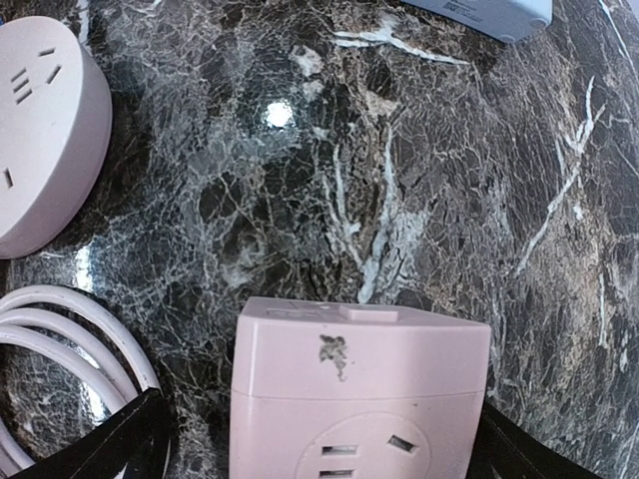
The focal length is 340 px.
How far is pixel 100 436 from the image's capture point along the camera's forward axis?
6.2cm

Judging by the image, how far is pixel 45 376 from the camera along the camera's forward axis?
0.344 feet

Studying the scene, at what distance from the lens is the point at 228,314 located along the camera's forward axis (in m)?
0.119

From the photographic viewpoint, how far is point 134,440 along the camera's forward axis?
7.1 cm

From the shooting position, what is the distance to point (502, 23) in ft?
0.432

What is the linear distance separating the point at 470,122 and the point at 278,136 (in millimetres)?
90

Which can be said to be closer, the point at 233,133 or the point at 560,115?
the point at 233,133

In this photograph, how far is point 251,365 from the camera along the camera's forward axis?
6.2 cm

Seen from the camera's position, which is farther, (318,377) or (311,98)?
(311,98)

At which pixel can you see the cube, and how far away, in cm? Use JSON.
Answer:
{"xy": [359, 384], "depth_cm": 6.4}

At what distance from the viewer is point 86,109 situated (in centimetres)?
9.4

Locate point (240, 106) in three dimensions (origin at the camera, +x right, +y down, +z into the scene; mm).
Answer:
(-28, -53, 127)

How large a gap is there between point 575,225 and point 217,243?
0.179 meters

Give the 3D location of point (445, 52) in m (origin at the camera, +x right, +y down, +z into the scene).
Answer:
(0.068, -0.094, 0.144)

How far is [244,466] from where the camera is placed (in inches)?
2.37

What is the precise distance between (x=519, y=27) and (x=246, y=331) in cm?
18.6

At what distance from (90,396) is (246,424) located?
0.300 ft

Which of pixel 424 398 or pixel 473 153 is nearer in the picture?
pixel 424 398
